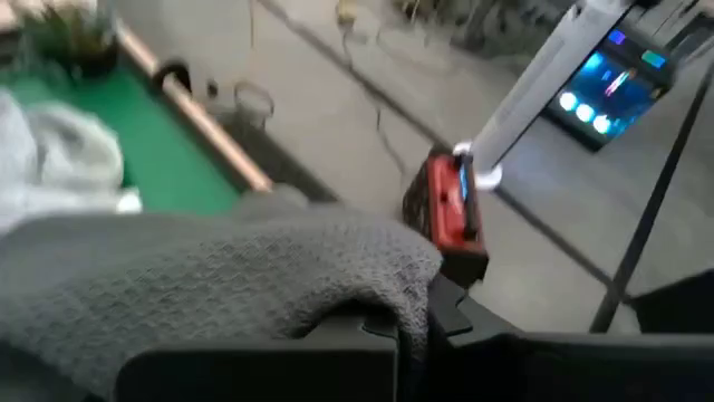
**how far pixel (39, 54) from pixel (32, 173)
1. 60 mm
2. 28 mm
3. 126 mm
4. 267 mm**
4

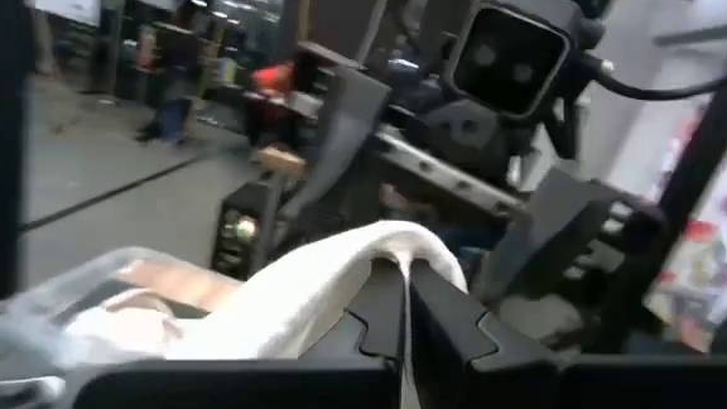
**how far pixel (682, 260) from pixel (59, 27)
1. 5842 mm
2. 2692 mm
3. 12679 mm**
1

